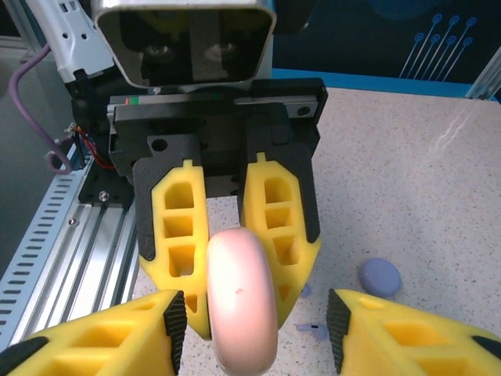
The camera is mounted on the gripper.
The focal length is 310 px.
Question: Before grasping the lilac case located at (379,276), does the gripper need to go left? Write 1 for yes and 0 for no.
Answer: 0

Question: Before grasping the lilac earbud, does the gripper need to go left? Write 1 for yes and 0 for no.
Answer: 0

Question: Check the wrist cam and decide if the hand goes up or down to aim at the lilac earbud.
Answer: Down

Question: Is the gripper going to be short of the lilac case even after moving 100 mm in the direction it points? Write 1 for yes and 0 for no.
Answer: 1

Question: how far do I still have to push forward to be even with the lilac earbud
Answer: 166 mm

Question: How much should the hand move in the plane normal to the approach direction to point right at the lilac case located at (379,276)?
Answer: Right 154 mm and down 187 mm

